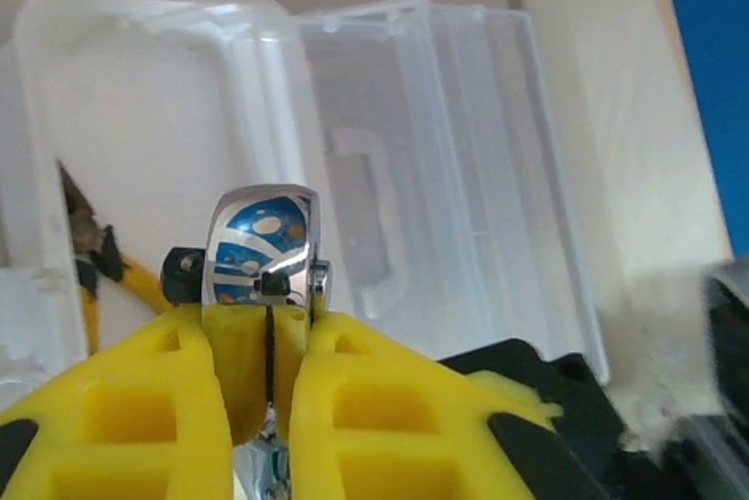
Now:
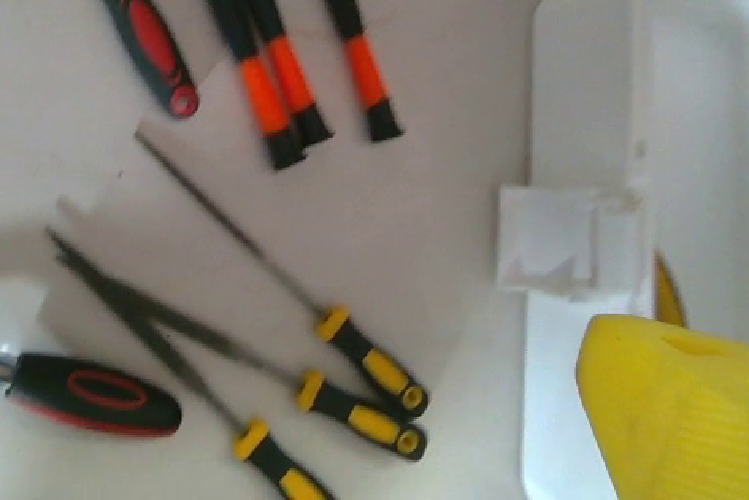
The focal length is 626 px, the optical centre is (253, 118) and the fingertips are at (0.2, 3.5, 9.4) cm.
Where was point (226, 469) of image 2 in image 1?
out of view
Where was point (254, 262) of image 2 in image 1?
out of view
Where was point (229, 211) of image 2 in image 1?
out of view
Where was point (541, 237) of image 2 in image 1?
[17, 318]
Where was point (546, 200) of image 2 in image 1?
[13, 280]
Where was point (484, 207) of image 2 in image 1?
out of view
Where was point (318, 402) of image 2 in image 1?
out of view
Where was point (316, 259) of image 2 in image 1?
out of view
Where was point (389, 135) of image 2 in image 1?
out of view
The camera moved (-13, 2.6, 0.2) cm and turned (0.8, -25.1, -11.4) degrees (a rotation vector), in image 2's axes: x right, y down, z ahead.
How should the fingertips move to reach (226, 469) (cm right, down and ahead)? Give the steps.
Match in image 1: out of view, so can't triangulate
Estimated depth ≈ 25.5 cm
Right of the camera ≈ -1.1 cm
Down from the camera ≈ 14.5 cm
From the fingertips = (right, down, depth) - fingertips = (-1.1, 14.5, 25.5) - (0.2, 3.5, 9.4) = (-1.3, 11.0, 16.1) cm
Would closing now pinch that exact spot? no
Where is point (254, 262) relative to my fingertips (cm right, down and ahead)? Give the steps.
Match in image 1: out of view, so can't triangulate
Estimated depth ≈ 26.6 cm
Right of the camera = (x - centre x) × depth / focal length = (254 - 253) × 26.6 / 626 = 0.0 cm
Down from the camera = (y - centre y) × depth / focal length = (262 - 118) × 26.6 / 626 = 6.1 cm
From the fingertips = (right, down, depth) - fingertips = (0.0, 6.1, 26.6) - (0.2, 3.5, 9.4) = (-0.2, 2.6, 17.2) cm
Would closing now pinch that exact spot? no
